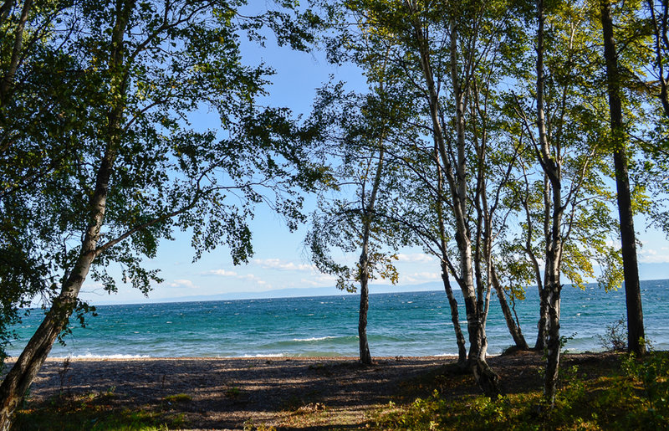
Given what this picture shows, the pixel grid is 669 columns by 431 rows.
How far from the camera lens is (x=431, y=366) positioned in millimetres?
15547

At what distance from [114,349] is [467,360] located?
3277cm

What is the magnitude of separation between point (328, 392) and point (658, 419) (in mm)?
8635

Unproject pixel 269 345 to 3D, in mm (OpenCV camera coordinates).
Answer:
(-5503, 11007, 34125)

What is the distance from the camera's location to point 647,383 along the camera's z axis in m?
5.49

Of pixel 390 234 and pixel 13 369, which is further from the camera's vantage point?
pixel 390 234

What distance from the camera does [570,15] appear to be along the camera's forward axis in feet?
30.4

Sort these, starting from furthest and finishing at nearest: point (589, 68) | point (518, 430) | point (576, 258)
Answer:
point (576, 258)
point (589, 68)
point (518, 430)

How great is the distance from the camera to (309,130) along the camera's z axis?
10578 millimetres

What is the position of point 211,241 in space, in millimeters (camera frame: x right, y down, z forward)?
(-2755, 579, 8977)

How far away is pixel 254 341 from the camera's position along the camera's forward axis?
125ft

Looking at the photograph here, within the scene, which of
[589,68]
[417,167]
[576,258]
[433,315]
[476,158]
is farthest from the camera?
[433,315]

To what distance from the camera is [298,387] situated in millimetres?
13133

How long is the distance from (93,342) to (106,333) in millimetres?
10715

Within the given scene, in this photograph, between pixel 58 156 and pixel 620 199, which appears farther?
pixel 620 199

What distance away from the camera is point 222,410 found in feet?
34.3

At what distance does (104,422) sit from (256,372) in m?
7.59

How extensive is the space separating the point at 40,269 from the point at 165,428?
4.19 meters

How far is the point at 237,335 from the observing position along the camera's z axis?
43406 millimetres

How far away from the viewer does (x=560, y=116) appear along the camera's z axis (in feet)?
26.7

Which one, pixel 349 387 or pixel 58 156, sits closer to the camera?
pixel 58 156

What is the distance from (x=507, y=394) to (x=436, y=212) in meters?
5.70

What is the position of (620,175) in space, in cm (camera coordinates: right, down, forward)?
(781, -109, 1096)
